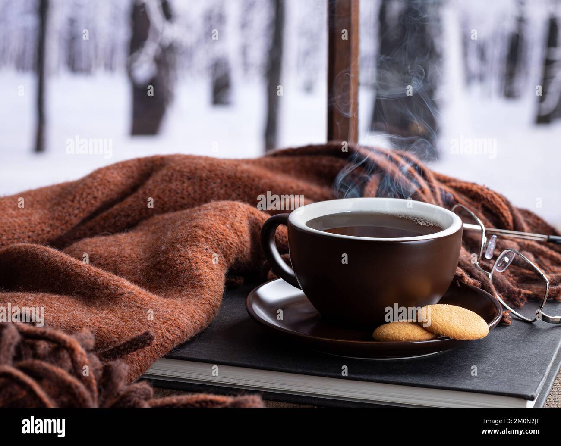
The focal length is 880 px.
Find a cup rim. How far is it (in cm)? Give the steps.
Pixel: (376, 205)
Endpoints: (290, 214), (460, 219)
Span in the image = √((460 − 290)² + (219 − 214)²) = 170 px
Real span ≈ 10.4 cm
Depth = focal length × real span ÷ span in the image = 880 × 10.4 ÷ 170 = 53.8 cm
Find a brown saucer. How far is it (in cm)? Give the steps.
Pixel: (351, 339)
Endpoints: (248, 312), (495, 325)
Span in the image = √((495 − 248)² + (325 − 312)²) = 247 px
Real span ≈ 14.5 cm
Depth = focal length × real span ÷ span in the image = 880 × 14.5 ÷ 247 = 51.7 cm
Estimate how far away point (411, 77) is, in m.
0.780
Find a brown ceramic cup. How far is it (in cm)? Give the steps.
Pixel: (365, 260)
Endpoints: (266, 257), (456, 261)
Span in the image = √((456 − 266)² + (261 − 257)²) = 190 px
Real span ≈ 10.7 cm
Depth = focal length × real span ÷ span in the image = 880 × 10.7 ÷ 190 = 49.6 cm
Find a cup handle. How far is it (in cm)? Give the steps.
Pixel: (273, 250)
Endpoints: (269, 217), (292, 285)
Span in the image = √((292 − 269)² + (285 − 217)²) = 72 px
Real span ≈ 4.5 cm
Depth = focal length × real span ÷ span in the image = 880 × 4.5 ÷ 72 = 55.0 cm
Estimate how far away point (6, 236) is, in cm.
64.4
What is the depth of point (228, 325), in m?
0.549
